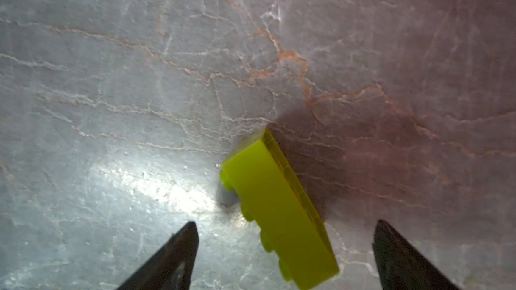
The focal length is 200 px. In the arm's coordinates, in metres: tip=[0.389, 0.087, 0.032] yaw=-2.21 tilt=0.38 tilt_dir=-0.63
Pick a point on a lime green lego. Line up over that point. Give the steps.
Lime green lego: pixel (257, 172)
Going straight down, the gripper lands at: (280, 235)
Offset right in the image ≈ -0.009 m
Offset up in the image ≈ 0.032 m
Image right, in the arm's axes = (cos(yaw), sin(yaw)) = (cos(-2.21), sin(-2.21)) = (-0.597, -0.803)
Image up, in the arm's axes = (-sin(yaw), cos(yaw)) = (0.803, -0.597)
Move = offset right × image right + offset up × image up = -0.009 × (-0.597, -0.803) + 0.032 × (0.803, -0.597) = (0.031, -0.012) m
New position = tip + move = (0.389, 0.087) + (0.031, -0.012) = (0.420, 0.075) m
Length of the move = √(0.031² + (-0.012)²) = 0.033 m
Lined up to begin with (within 0.02 m)? 0.033 ≥ 0.02, so no
